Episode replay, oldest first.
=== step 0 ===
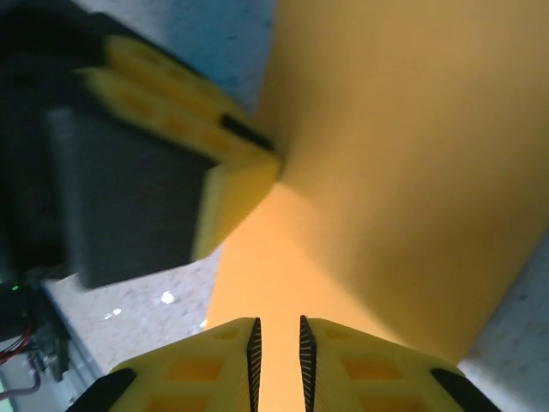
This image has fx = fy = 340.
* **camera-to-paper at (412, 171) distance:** 9.4 cm
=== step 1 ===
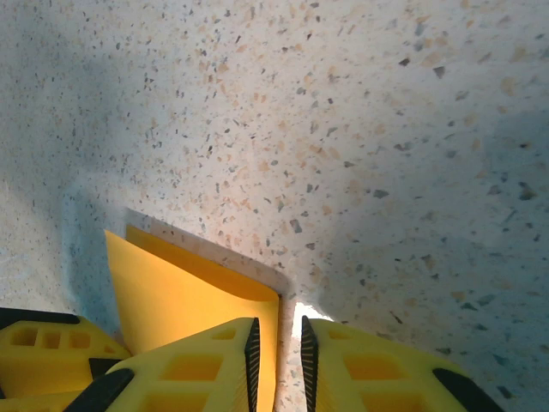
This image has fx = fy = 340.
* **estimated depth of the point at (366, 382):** 5.8 cm
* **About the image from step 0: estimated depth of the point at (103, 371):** 28.1 cm
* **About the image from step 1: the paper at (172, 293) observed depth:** 13.8 cm
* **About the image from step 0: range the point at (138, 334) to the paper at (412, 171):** 20.9 cm
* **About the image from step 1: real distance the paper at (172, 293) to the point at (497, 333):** 11.2 cm
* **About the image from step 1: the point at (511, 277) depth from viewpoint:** 7.2 cm
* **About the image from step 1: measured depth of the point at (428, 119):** 7.8 cm
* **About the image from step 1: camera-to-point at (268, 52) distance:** 10.3 cm
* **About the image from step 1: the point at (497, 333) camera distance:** 7.5 cm
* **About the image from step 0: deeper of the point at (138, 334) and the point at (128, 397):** the point at (138, 334)
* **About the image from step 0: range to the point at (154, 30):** 16.5 cm
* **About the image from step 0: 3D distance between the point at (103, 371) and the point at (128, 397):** 27.8 cm
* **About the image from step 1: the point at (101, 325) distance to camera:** 19.4 cm
